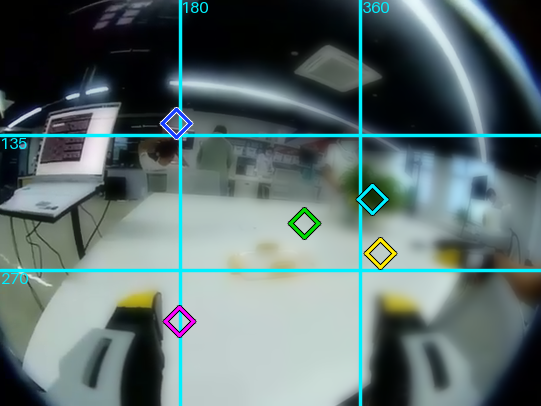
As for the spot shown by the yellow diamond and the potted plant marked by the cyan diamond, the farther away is the potted plant marked by the cyan diamond.
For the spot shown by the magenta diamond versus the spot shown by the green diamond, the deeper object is the spot shown by the green diamond.
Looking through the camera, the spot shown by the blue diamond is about 491.5 cm away.
